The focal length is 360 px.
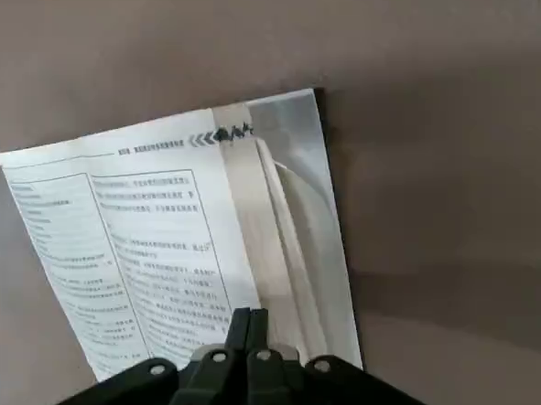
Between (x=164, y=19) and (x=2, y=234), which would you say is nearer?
(x=164, y=19)

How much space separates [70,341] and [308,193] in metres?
0.443

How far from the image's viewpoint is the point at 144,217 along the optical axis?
216 mm

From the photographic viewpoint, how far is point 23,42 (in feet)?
0.913

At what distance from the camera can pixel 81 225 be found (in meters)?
0.258

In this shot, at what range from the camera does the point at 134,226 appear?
0.738ft

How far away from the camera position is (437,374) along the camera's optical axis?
0.556 ft

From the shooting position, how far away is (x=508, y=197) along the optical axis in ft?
0.418

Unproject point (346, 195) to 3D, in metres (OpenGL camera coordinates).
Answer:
(0.035, 0.003, -0.164)

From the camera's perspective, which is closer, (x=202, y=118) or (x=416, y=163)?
(x=416, y=163)

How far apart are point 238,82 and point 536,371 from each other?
0.597ft

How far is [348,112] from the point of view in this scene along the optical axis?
150mm

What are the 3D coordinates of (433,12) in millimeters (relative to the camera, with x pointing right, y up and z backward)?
(57, 66, -121)

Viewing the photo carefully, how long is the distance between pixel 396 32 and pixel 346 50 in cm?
2.0

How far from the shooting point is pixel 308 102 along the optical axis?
0.155 m

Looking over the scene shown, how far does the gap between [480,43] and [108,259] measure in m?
0.255

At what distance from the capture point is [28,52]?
278 mm

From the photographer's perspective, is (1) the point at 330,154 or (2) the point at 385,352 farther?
(2) the point at 385,352

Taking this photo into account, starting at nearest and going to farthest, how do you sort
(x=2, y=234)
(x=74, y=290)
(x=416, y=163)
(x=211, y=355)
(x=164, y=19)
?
(x=211, y=355), (x=416, y=163), (x=164, y=19), (x=74, y=290), (x=2, y=234)

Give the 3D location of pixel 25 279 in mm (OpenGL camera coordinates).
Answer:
(-330, -103, -476)

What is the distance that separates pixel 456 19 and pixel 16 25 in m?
0.314

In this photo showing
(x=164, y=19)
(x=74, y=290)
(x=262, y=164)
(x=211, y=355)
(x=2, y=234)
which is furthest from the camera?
(x=2, y=234)

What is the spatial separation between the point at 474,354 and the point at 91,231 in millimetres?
246
